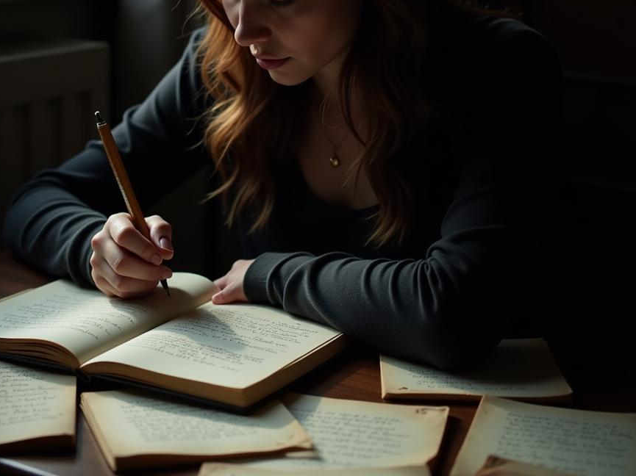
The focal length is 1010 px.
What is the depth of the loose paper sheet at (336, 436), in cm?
92.6
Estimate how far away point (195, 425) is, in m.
0.929
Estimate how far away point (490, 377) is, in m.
1.054
